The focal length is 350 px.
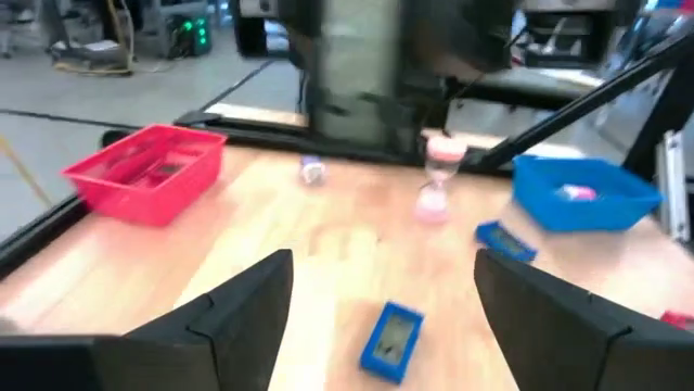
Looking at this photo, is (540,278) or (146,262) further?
(146,262)

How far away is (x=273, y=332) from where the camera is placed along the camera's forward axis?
0.288 feet

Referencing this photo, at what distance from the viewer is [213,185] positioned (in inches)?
18.50

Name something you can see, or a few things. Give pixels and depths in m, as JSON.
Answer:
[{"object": "blue rectangle", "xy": [390, 339], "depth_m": 0.281}]

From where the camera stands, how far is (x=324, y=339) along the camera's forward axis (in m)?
0.29

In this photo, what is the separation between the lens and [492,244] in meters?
0.40

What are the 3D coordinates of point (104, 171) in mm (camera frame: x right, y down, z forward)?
(-290, -33, 411)

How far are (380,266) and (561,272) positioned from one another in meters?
0.20

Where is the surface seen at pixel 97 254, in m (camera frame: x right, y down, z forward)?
(-0.252, 0.055, 0.346)

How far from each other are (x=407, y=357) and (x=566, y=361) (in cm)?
22.0

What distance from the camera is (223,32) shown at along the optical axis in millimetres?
5137

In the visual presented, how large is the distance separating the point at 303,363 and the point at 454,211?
283mm

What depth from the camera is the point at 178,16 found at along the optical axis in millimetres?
3974

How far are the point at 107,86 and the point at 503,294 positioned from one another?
400.4 cm

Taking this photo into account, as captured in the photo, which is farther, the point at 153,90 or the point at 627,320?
the point at 153,90

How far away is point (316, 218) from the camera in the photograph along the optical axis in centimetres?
42.6

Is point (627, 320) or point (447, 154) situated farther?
point (447, 154)

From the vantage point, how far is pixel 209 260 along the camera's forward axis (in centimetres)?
35.4
